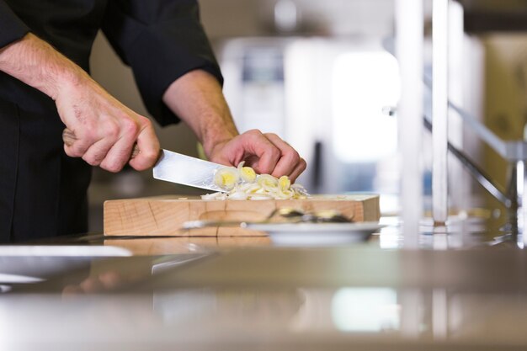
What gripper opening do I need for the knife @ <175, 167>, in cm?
3.8cm
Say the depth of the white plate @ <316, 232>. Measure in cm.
128.5cm
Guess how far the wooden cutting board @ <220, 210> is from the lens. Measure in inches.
61.5in
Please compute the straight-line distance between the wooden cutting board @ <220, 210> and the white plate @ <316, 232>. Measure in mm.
299mm
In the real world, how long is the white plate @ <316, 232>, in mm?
141mm
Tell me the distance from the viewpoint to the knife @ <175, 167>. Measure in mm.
1681mm
